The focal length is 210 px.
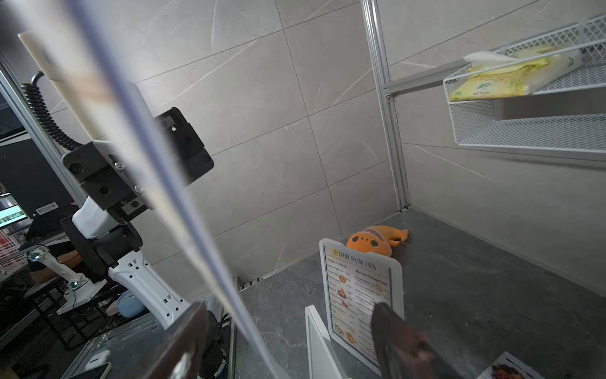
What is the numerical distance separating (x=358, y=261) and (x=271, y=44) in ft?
2.156

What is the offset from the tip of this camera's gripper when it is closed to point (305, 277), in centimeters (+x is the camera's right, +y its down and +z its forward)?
(4.4, 21.1, 58.8)

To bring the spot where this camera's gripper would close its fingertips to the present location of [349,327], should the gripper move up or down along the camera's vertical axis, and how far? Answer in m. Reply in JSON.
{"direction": "down", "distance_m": 0.209}

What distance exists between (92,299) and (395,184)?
1.597m

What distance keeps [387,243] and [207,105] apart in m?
0.675

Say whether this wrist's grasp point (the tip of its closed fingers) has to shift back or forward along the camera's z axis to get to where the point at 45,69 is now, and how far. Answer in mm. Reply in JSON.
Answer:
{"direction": "forward", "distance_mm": 60}

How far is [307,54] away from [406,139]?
43.8 centimetres

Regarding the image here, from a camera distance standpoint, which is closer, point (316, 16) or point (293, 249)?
point (316, 16)

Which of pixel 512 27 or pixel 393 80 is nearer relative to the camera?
pixel 512 27

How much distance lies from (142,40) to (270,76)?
377mm

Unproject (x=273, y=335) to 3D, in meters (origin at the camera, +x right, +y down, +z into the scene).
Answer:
(-0.048, 0.347, 0.542)

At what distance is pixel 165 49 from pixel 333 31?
52.9cm

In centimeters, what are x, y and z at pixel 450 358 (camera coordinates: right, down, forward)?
(28.0, 27.7, 37.4)

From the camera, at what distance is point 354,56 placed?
0.733 metres

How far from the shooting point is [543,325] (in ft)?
1.210

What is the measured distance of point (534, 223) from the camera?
462 mm

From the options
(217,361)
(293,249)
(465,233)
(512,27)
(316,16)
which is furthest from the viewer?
(293,249)

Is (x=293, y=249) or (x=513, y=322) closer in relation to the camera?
(x=513, y=322)

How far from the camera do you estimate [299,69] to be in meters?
0.712

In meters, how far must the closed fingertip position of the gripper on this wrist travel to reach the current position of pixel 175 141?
0.195

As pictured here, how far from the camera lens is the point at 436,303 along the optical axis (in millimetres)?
464

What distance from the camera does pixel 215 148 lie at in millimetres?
717

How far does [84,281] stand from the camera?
1.201 meters

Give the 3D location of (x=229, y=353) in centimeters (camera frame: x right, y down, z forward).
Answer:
(-15.6, 38.4, 53.4)

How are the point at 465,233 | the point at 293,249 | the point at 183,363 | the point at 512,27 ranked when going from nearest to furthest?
the point at 183,363
the point at 512,27
the point at 465,233
the point at 293,249

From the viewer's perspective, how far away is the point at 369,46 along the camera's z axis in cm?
73.0

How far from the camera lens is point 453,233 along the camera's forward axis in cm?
61.8
